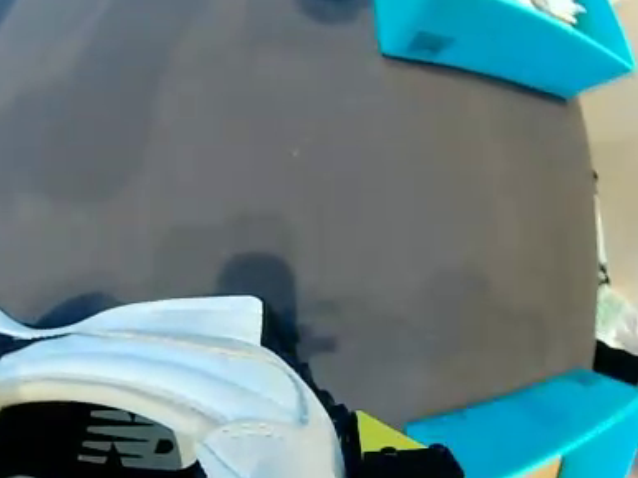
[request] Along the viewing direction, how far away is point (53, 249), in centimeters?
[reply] 27.7 cm
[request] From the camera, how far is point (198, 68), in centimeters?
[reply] 30.9 cm
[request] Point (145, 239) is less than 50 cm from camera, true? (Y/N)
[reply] Y
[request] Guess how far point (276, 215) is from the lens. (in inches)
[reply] 12.5 in
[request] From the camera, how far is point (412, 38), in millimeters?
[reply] 300 mm
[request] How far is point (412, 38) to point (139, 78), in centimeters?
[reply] 27.7 cm
